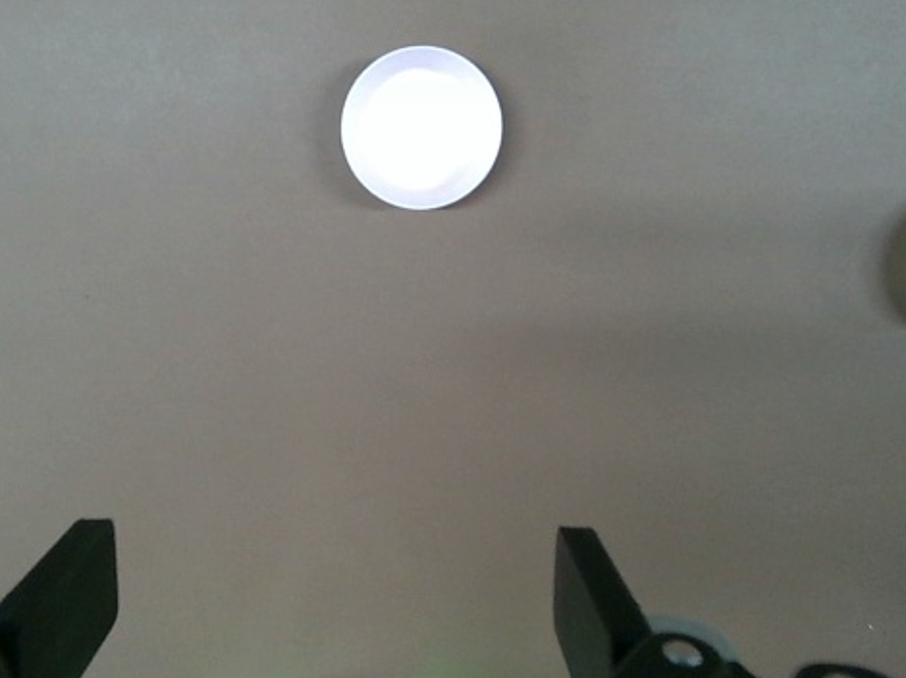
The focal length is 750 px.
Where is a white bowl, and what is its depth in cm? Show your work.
Location: (423, 114)
Endpoints: (421, 47), (421, 208)
Span in pixels = 208 - 47 = 161 px
Physical span ≈ 12.2 cm
Depth = focal length * physical span / span in pixels = 750 * 12.2 / 161 = 56.8 cm
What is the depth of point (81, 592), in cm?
13.4
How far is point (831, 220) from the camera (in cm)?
60.3
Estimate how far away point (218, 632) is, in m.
0.70
